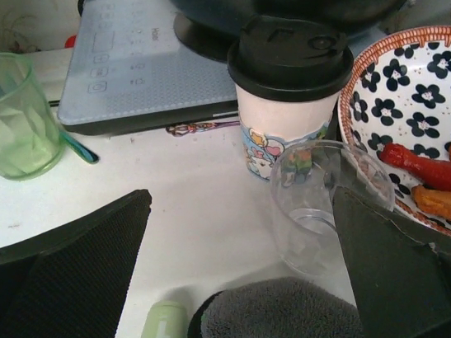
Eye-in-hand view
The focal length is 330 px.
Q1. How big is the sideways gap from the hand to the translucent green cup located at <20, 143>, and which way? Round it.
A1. Left 18 cm.

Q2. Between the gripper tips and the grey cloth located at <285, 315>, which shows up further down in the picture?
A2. The grey cloth located at <285, 315>.

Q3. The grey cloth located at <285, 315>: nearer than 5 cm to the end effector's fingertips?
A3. No.

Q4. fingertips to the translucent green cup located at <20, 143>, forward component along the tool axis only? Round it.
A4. 10 cm.

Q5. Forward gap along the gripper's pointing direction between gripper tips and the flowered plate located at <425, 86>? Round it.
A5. 16 cm.

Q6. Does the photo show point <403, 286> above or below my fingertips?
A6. Below.

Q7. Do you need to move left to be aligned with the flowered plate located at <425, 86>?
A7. No.

